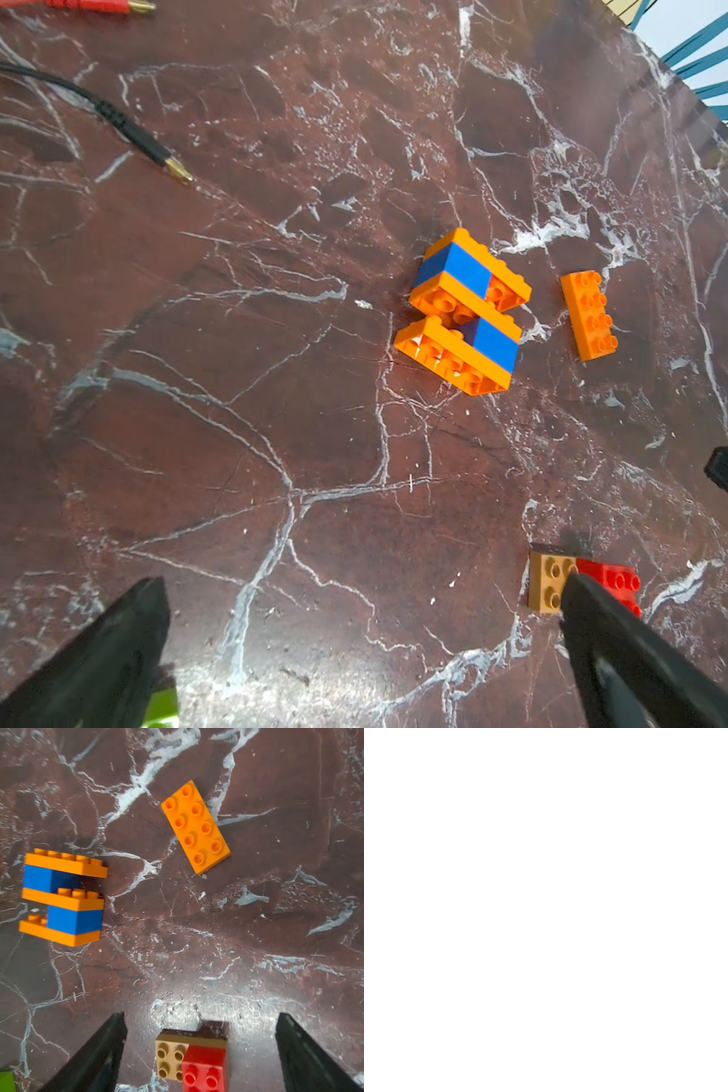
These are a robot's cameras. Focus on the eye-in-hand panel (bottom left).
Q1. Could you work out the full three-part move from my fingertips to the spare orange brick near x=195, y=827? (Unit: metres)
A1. 0.004 metres left, 0.068 metres up, 0.112 metres forward.

